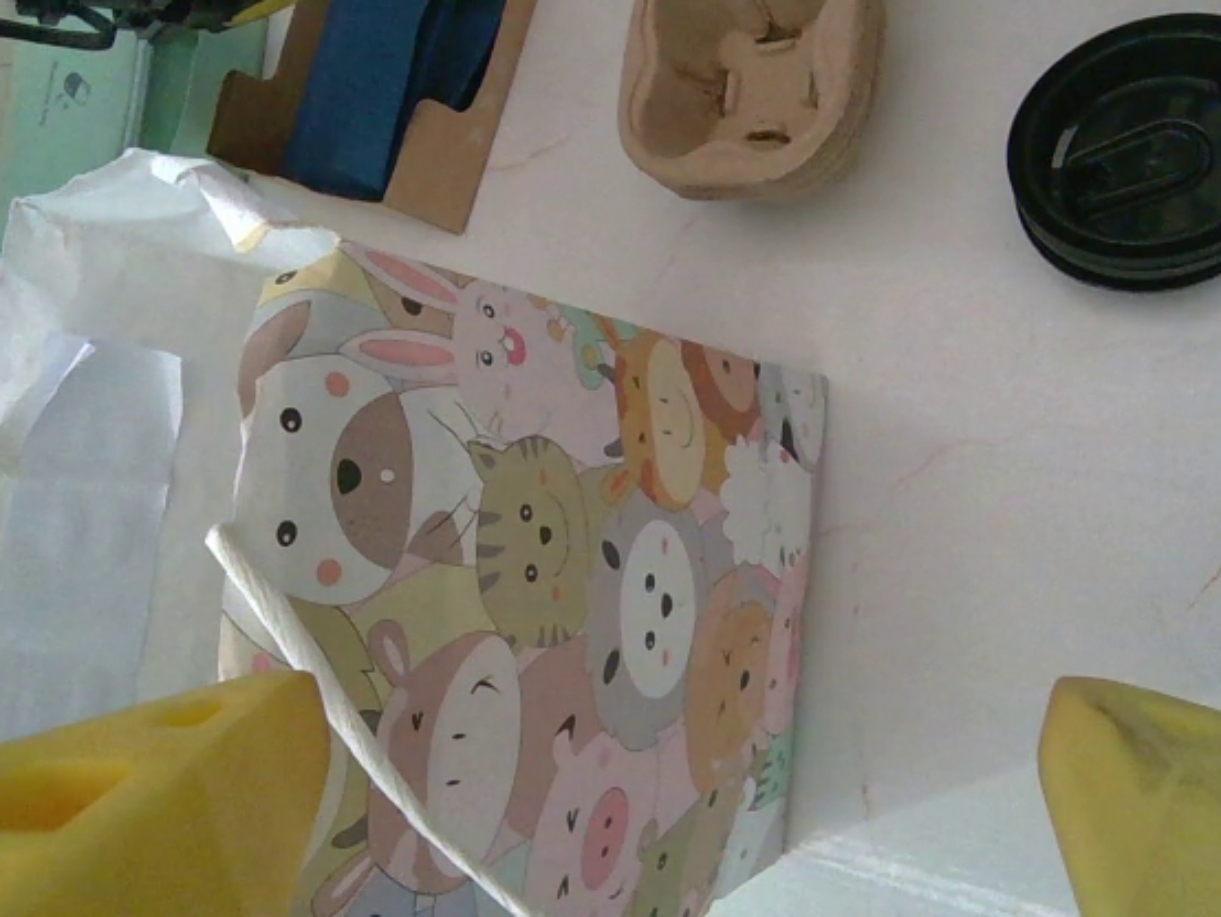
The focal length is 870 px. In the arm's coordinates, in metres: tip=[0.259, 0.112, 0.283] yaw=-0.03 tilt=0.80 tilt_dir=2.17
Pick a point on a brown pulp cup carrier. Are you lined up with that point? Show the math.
Brown pulp cup carrier: pixel (757, 18)
Going straight down, the gripper lands at: (1058, 594)
Gap right in the picture ≈ -0.100 m
Gap up in the picture ≈ 0.241 m
Picture right, in the arm's axes = (cos(yaw), sin(yaw)) = (cos(-0.03), sin(-0.03)) = (1.000, -0.030)
Picture up, in the arm's axes = (-sin(yaw), cos(yaw)) = (0.030, 1.000)
Move = gap right × picture right + gap up × picture up = -0.100 × (1.000, -0.030) + 0.241 × (0.030, 1.000) = (-0.093, 0.244) m
Goal = tip + move = (0.259, 0.112) + (-0.093, 0.244) = (0.166, 0.356) m
Length of the move = √((-0.093)² + 0.244²) = 0.261 m
Lined up (within 0.02 m)? 0.261 ≥ 0.02, so no
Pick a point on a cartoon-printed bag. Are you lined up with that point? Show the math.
Cartoon-printed bag: pixel (527, 510)
Going straight down, the gripper lands at: (1058, 594)
Gap right in the picture ≈ -0.092 m
Gap up in the picture ≈ 0.026 m
Picture right, in the arm's axes = (cos(yaw), sin(yaw)) = (cos(-0.03), sin(-0.03)) = (1.000, -0.030)
Picture up, in the arm's axes = (-sin(yaw), cos(yaw)) = (0.030, 1.000)
Move = gap right × picture right + gap up × picture up = -0.092 × (1.000, -0.030) + 0.026 × (0.030, 1.000) = (-0.091, 0.029) m
Goal = tip + move = (0.259, 0.112) + (-0.091, 0.029) = (0.168, 0.141) m
Length of the move = √((-0.091)² + 0.029²) = 0.096 m
Lined up (within 0.02 m)? 0.096 ≥ 0.02, so no
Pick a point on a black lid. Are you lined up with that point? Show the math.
Black lid: pixel (1164, 142)
Going straight down, the gripper lands at: (1058, 594)
Gap right in the picture ≈ 0.047 m
Gap up in the picture ≈ 0.155 m
Picture right, in the arm's axes = (cos(yaw), sin(yaw)) = (cos(-0.03), sin(-0.03)) = (1.000, -0.030)
Picture up, in the arm's axes = (-sin(yaw), cos(yaw)) = (0.030, 1.000)
Move = gap right × picture right + gap up × picture up = 0.047 × (1.000, -0.030) + 0.155 × (0.030, 1.000) = (0.052, 0.154) m
Goal = tip + move = (0.259, 0.112) + (0.052, 0.154) = (0.311, 0.266) m
Length of the move = √(0.052² + 0.154²) = 0.163 m
Lined up (within 0.02 m)? 0.163 ≥ 0.02, so no
